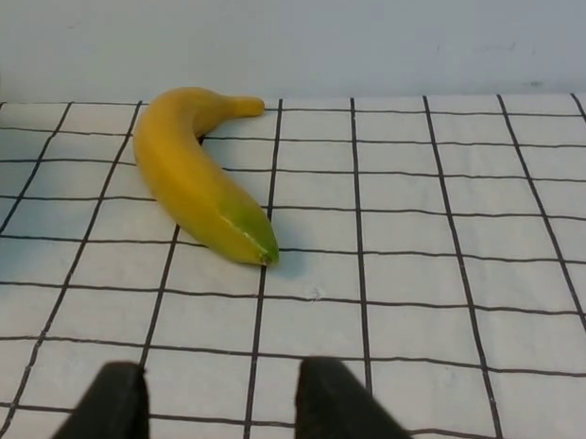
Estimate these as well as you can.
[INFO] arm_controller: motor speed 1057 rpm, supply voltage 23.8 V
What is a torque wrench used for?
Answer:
A torque wrench is used to tighten a bolt or nut to a set amount of torque.
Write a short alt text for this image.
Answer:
A banana lies on a white surface with a dark grid, seen from above a robot gripper.
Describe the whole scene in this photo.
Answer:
A yellow banana with a greenish tip lies on a white surface marked with a grid of dark lines. Two dark, blurry gripper fingers show at the bottom edge, and a plain pale background runs along the top.
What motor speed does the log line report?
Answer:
The log line reports a motor speed of 1057 rpm.
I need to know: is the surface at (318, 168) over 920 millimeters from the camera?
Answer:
No
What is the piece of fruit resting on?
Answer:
A white surface with dark grid lines.
